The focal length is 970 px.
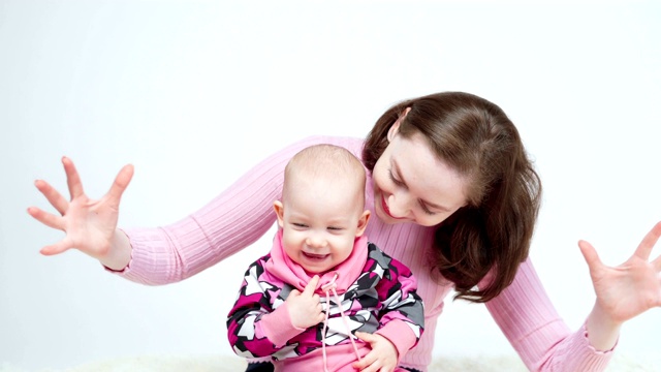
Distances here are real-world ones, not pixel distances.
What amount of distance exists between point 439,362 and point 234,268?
1.02 metres

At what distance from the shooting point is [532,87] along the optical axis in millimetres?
4871

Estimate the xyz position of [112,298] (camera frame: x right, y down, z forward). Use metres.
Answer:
(-0.83, 0.42, 3.66)

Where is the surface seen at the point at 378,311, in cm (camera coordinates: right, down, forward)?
(11, 29, 224)

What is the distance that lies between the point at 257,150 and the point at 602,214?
159 cm

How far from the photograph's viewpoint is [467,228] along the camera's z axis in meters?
2.49

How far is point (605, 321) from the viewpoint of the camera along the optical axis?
7.48 ft

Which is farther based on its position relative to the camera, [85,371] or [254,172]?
[85,371]

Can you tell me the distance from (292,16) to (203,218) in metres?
2.70

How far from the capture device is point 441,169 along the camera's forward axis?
221cm

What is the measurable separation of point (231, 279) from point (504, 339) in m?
1.10

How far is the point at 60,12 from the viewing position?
4.79 m

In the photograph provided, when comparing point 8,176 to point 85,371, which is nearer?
point 85,371

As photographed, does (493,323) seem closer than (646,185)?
Yes

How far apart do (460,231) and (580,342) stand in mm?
406

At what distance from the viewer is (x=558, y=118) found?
478cm

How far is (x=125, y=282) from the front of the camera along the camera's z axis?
3.72 meters

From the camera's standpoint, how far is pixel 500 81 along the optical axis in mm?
4844

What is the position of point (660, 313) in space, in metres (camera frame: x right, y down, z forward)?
(1.34, 0.52, 3.93)

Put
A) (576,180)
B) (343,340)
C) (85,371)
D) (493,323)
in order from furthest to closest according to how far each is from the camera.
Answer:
1. (576,180)
2. (493,323)
3. (85,371)
4. (343,340)

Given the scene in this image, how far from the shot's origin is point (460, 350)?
11.4 ft

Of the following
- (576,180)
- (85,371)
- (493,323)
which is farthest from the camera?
(576,180)

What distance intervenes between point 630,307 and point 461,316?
1.69m
